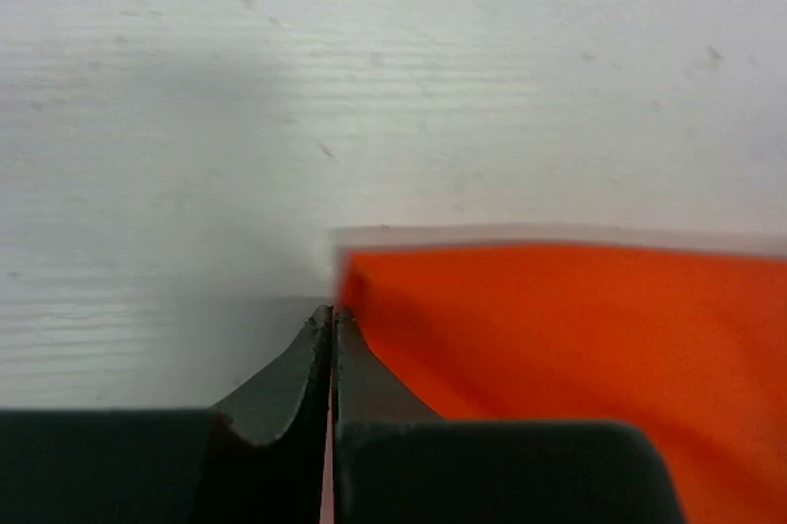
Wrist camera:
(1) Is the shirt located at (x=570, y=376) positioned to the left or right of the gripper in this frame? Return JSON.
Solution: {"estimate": "right"}
